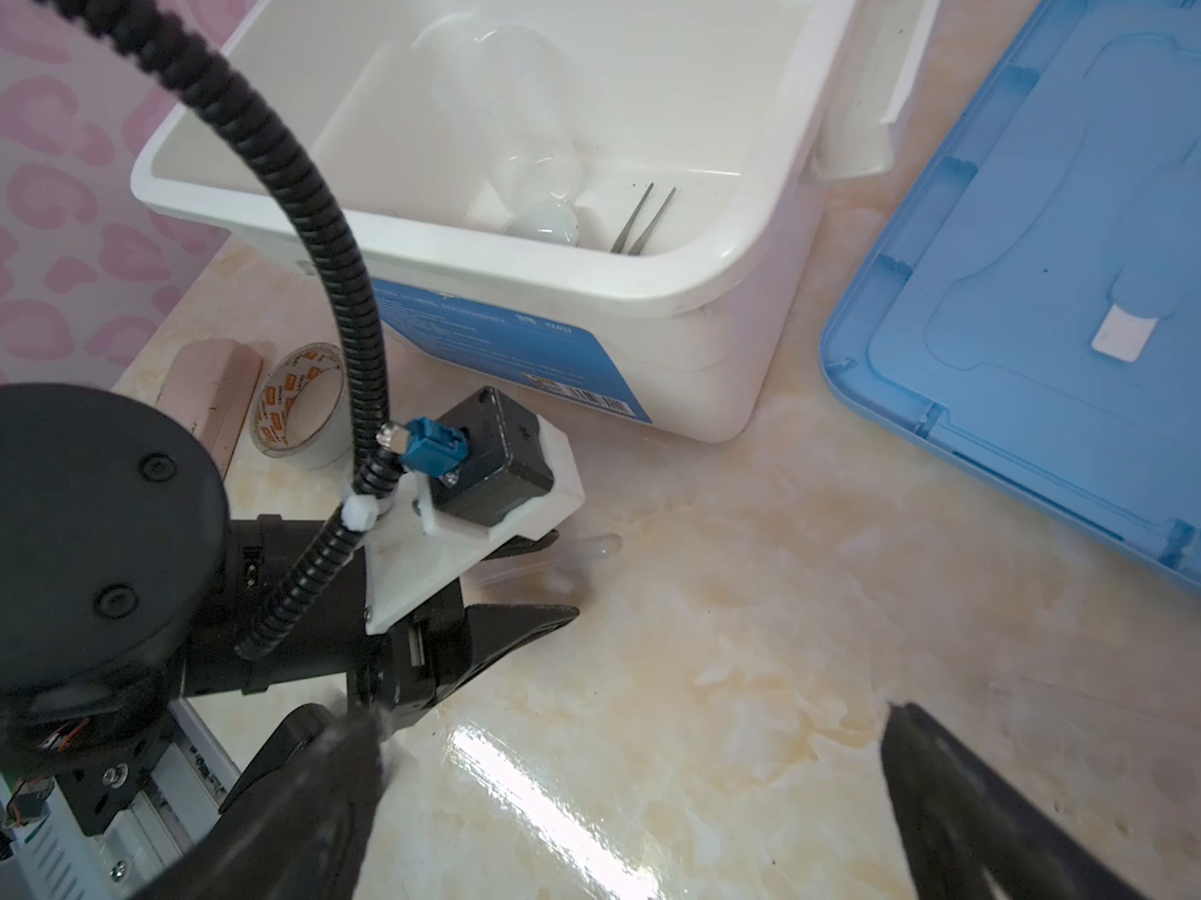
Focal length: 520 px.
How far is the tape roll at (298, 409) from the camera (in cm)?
41.6
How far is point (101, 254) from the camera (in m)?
0.533
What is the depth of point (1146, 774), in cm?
19.9
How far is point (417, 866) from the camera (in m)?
0.265
